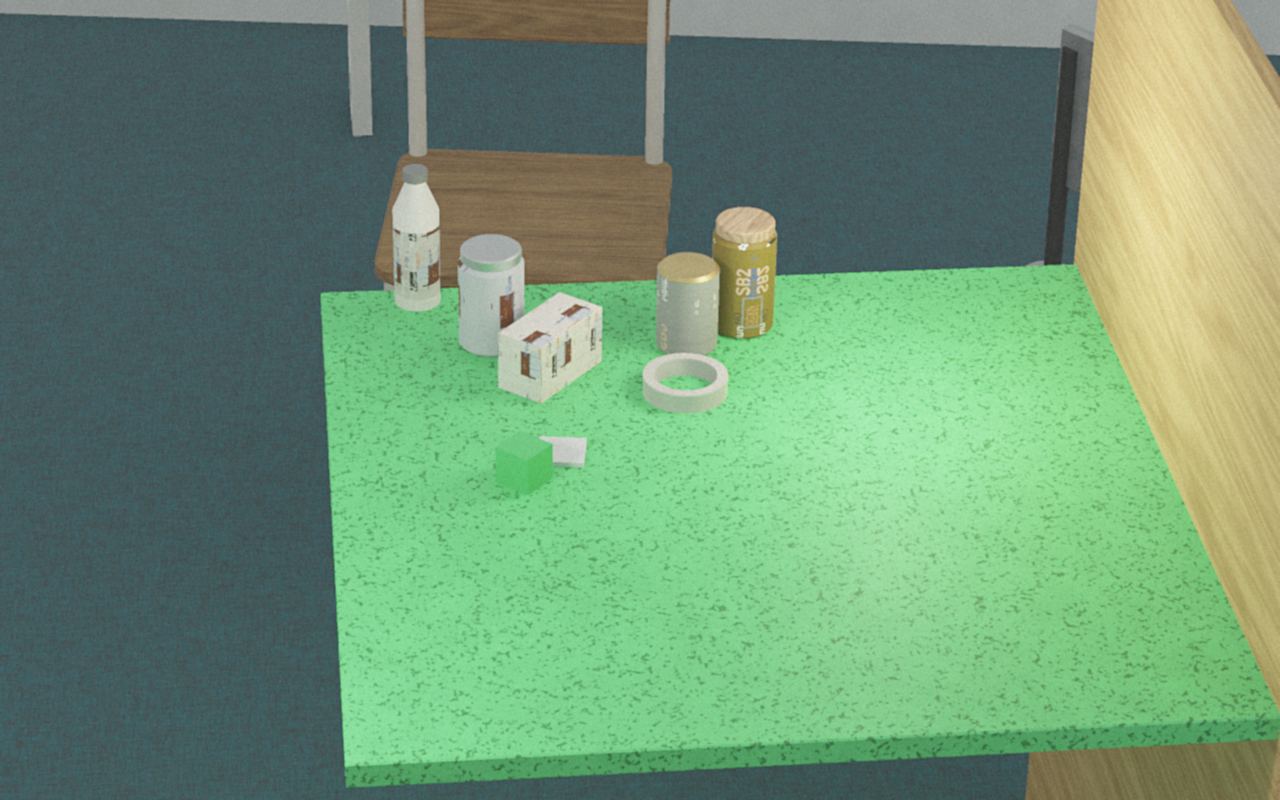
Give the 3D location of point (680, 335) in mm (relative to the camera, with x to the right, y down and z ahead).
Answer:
(48, -77, 4071)

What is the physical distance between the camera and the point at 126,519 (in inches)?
211.70

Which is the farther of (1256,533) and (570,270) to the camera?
(570,270)

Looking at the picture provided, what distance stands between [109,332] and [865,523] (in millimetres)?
2425

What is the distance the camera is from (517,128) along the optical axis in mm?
6604

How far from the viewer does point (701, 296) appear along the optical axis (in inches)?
159.31

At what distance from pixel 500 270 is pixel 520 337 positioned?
0.318ft

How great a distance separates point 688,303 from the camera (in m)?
4.047

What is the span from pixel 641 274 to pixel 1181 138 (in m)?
1.489

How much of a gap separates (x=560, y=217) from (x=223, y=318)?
0.896 meters

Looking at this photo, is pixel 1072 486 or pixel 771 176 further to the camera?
pixel 771 176

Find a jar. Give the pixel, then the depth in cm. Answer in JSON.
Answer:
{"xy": [489, 291], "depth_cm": 403.4}

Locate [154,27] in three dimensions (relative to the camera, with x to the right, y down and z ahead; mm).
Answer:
(-996, -764, 6983)

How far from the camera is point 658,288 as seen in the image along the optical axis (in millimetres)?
4067

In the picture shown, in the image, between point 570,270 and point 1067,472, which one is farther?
point 570,270

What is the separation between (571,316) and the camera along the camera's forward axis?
402.3cm

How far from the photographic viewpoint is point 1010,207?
634.8 centimetres

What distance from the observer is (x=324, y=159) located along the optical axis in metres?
6.477
